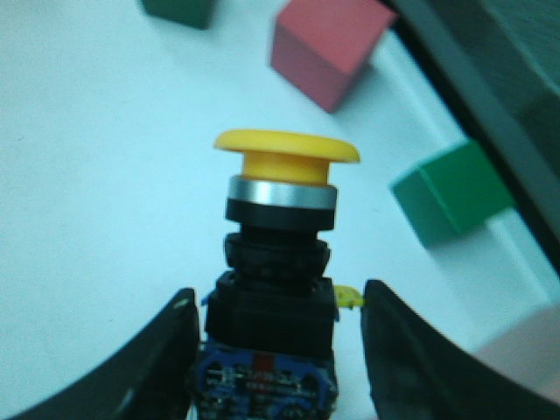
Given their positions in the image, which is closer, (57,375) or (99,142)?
(57,375)

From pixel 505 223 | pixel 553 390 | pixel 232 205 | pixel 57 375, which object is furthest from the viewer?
pixel 505 223

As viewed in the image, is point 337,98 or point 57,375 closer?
point 57,375

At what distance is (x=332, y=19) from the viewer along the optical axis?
0.281m

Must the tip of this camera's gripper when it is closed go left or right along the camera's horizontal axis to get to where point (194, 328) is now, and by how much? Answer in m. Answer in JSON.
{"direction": "left", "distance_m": 0.023}

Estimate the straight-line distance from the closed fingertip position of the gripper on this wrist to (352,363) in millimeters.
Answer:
199

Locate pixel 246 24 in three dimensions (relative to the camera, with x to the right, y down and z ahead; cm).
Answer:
(-2.4, -13.7, 33.9)

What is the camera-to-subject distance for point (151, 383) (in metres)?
0.074

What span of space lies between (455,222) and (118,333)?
22.3cm

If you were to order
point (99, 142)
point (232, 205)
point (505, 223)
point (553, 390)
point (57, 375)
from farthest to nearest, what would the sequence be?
point (505, 223) > point (99, 142) > point (57, 375) > point (553, 390) > point (232, 205)

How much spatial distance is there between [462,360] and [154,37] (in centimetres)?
31.7

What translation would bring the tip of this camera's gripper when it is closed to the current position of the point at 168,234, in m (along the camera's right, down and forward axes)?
(-0.077, -0.008, 0.176)

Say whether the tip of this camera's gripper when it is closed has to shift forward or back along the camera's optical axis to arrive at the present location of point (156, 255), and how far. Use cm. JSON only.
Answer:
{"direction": "forward", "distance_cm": 17.1}

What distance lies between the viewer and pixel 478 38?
11.08 inches

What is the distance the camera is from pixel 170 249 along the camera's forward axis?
0.290 meters

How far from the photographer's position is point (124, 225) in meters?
0.290

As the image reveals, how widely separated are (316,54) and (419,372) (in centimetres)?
24.0

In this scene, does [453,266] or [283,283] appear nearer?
[283,283]

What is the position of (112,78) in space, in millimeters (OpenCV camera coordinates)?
(-119, -88, 313)

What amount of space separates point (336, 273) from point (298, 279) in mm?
209

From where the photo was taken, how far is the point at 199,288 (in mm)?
287

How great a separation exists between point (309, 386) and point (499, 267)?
0.903ft

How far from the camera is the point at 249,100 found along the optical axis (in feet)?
1.065

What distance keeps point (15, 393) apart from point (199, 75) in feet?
0.782

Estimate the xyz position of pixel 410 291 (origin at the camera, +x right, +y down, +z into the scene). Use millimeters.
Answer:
(95, 65, 308)

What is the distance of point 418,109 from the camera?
0.342m

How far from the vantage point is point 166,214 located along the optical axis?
0.296 meters
